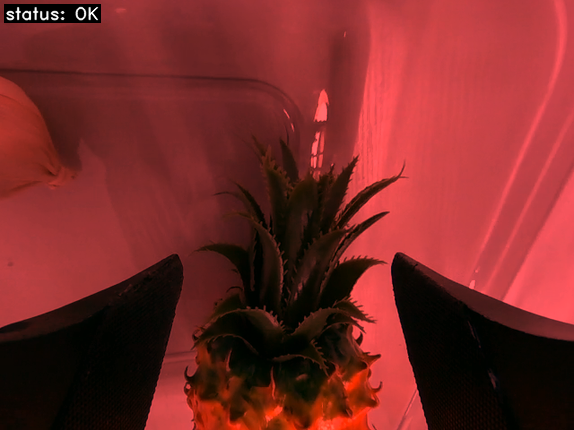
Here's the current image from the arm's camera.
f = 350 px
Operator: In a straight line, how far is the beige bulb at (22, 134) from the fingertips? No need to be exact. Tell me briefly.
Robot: Close to 4 inches.
